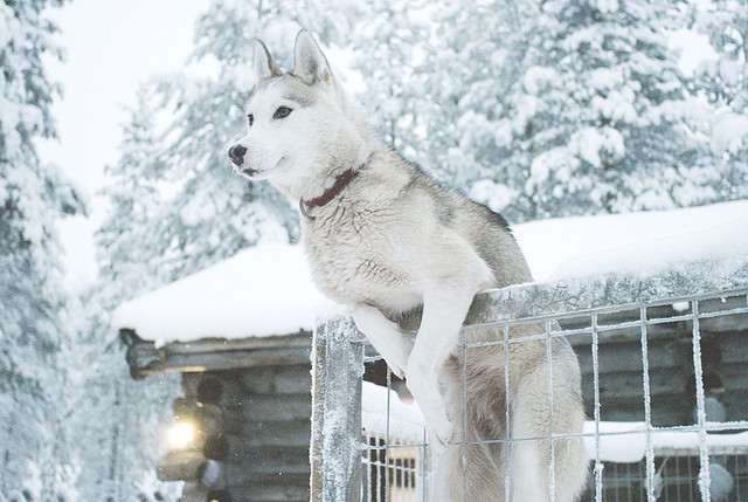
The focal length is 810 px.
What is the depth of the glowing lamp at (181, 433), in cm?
692.6
